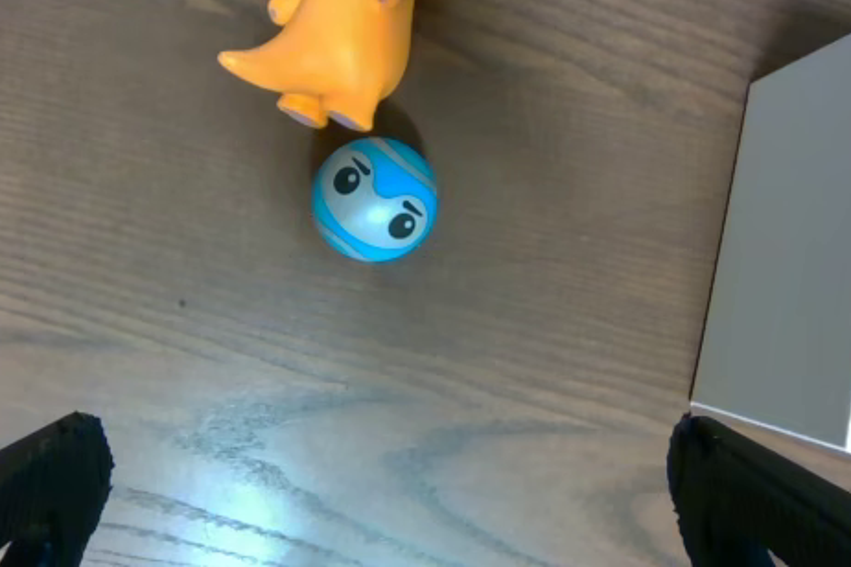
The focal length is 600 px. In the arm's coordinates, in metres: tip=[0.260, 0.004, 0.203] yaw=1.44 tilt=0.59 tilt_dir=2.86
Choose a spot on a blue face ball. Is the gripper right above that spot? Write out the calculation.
Blue face ball: at (374, 201)
Going straight down, the gripper lands at: (337, 352)
Error right in the picture ≈ 0.013 m
Error up in the picture ≈ 0.068 m
Picture right, in the arm's axes = (cos(yaw), sin(yaw)) = (cos(1.44), sin(1.44)) = (0.130, 0.991)
Picture up, in the arm's axes = (-sin(yaw), cos(yaw)) = (-0.991, 0.130)
Move = error right * picture right + error up * picture up = 0.013 * (0.130, 0.991) + 0.068 * (-0.991, 0.130) = (-0.066, 0.022) m
Target = tip + move = (0.260, 0.004) + (-0.066, 0.022) = (0.194, 0.026) m
Distance to move = sqrt((-0.066)^2 + 0.022^2) = 0.070 m
Lined up (within 0.02 m)? 0.070 >= 0.02, so no
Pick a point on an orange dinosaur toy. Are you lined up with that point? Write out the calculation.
Orange dinosaur toy: at (330, 61)
Going straight down, the gripper lands at: (337, 352)
Error right in the picture ≈ -0.007 m
Error up in the picture ≈ 0.130 m
Picture right, in the arm's axes = (cos(yaw), sin(yaw)) = (cos(1.44), sin(1.44)) = (0.130, 0.991)
Picture up, in the arm's axes = (-sin(yaw), cos(yaw)) = (-0.991, 0.130)
Move = error right * picture right + error up * picture up = -0.007 * (0.130, 0.991) + 0.130 * (-0.991, 0.130) = (-0.130, 0.010) m
Target = tip + move = (0.260, 0.004) + (-0.130, 0.010) = (0.130, 0.014) m
Distance to move = sqrt((-0.130)^2 + 0.010^2) = 0.130 m
Lined up (within 0.02 m)? 0.130 >= 0.02, so no
